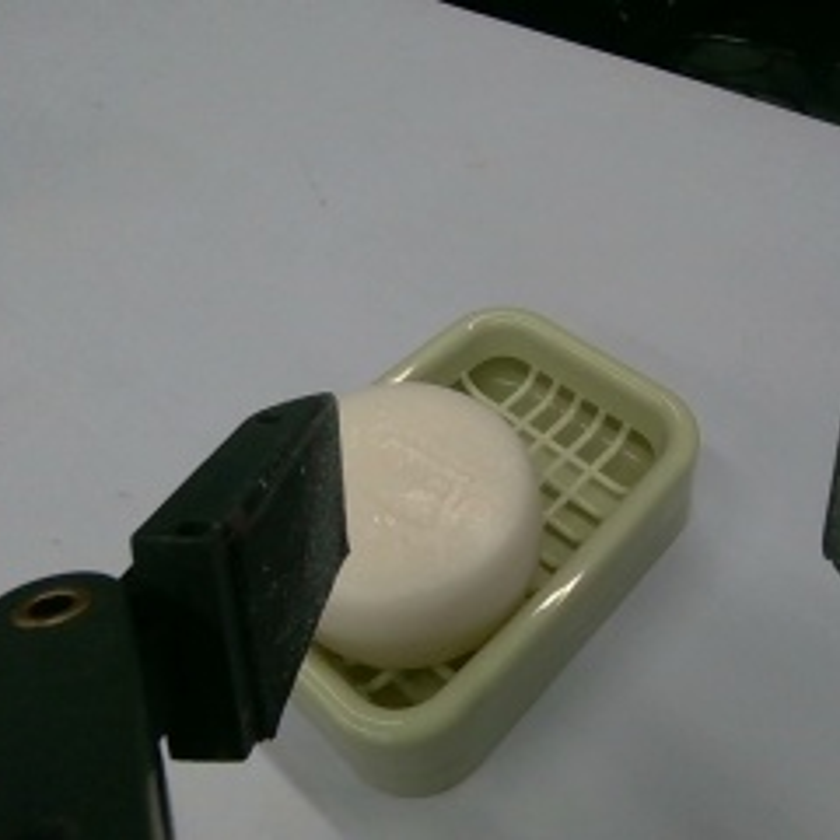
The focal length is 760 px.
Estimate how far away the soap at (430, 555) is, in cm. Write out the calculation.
Physical size ~ 6.5 cm
Endpoints: (420, 669), (446, 390)
Size in the image = sqrt((446 - 420)**2 + (669 - 390)**2) = 280 px
Distance = focal length * physical size / size in the image = 760 * 6.5 / 280 = 17.6 cm
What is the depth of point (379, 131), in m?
0.362
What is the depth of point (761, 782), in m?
0.178
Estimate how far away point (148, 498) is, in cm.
23.3
